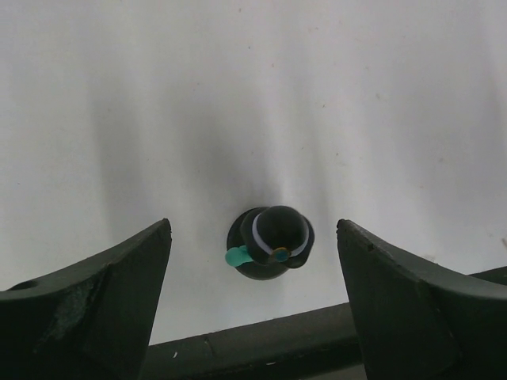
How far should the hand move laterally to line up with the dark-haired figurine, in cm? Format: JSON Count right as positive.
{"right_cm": 0.9}
